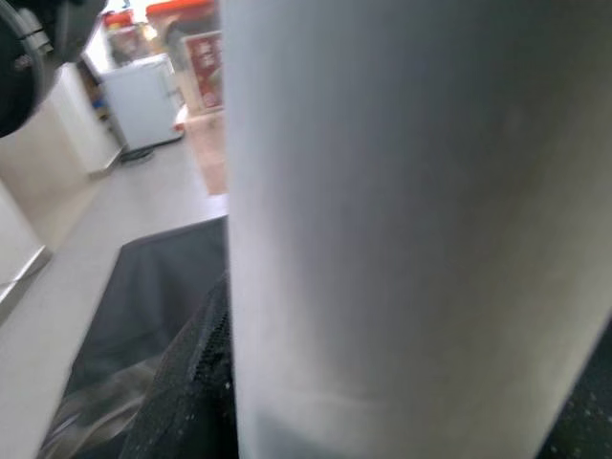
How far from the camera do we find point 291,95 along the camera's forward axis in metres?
0.047

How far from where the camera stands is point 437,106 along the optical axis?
1.68 inches

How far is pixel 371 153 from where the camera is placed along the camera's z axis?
0.045 metres

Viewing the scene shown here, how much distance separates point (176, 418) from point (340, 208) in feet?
0.132

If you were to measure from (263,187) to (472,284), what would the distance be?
3.0cm

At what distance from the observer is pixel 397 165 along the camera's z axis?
0.148ft

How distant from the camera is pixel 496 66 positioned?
41mm

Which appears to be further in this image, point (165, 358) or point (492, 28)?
point (165, 358)

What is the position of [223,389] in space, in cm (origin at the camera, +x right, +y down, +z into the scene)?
(-1.4, 2.7, 6.3)

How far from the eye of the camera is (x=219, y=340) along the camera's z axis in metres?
0.065

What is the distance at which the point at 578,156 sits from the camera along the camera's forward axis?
4.5cm

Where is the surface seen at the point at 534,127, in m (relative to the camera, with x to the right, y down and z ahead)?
(0.025, -0.011, 0.043)

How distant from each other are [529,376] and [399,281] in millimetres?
28

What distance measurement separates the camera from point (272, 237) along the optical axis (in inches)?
2.11

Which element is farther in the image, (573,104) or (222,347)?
(222,347)

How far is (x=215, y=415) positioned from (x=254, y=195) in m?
0.036

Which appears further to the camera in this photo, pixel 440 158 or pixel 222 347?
pixel 222 347

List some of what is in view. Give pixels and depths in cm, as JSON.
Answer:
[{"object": "leg", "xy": [402, 219], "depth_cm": 4.7}]
